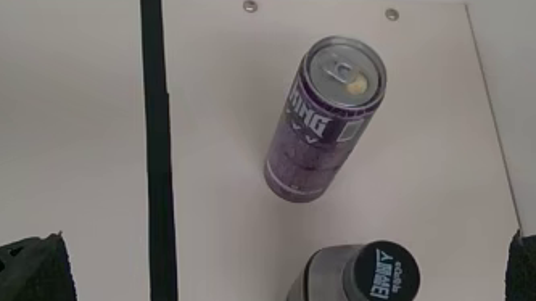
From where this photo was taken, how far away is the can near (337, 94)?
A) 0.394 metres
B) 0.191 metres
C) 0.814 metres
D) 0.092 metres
A
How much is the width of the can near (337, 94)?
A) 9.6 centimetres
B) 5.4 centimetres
B
